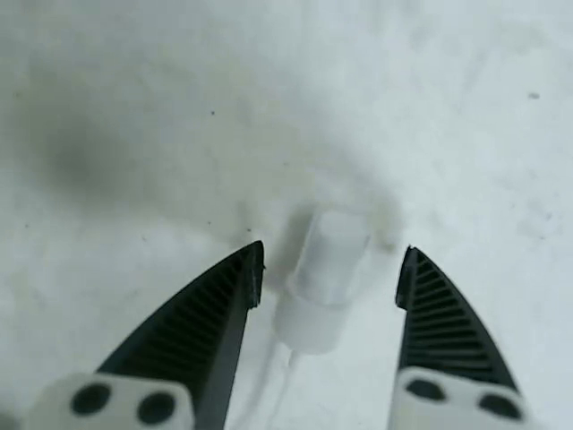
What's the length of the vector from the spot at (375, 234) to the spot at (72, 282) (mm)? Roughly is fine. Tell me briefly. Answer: Best guess: 102 mm.
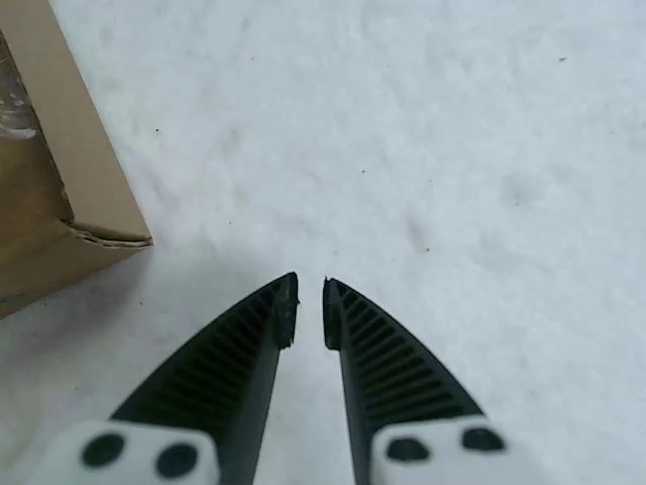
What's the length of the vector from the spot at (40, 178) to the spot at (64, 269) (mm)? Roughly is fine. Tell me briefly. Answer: Best guess: 46 mm.
